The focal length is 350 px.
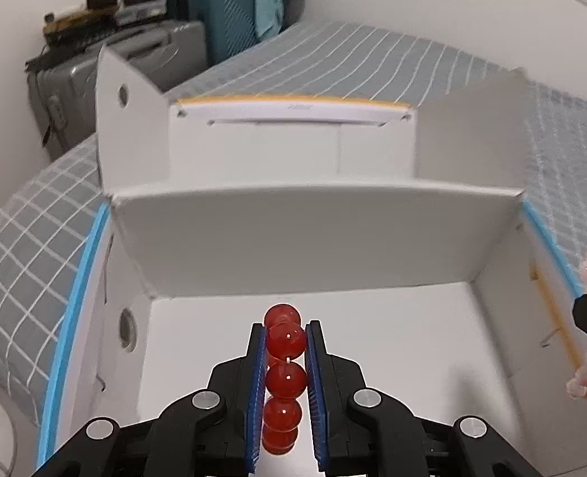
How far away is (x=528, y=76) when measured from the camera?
0.90 meters

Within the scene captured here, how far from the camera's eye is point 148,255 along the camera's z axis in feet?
0.85

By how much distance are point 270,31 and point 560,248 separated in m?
1.07

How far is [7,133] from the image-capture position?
0.61m

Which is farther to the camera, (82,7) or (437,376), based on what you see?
(82,7)

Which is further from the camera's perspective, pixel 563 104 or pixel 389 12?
pixel 389 12

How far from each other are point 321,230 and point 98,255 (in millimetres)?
160

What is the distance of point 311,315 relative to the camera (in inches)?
11.77

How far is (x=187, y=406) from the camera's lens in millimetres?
69

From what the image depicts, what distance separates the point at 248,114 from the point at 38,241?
1.039 ft

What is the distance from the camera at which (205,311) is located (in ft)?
0.97

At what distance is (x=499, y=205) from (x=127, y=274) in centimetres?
31.2

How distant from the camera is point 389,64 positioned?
2.854 ft

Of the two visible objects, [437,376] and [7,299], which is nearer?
[437,376]

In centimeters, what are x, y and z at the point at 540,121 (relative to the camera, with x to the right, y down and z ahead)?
(69.7, -33.8, 74.7)

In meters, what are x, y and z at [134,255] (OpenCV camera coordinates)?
(-0.127, 0.013, 0.255)

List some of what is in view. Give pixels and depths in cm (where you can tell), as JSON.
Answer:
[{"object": "open white cardboard box", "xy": [315, 216], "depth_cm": 25.0}, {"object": "red bead bracelet", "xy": [284, 379]}]

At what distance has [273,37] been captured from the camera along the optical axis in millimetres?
974
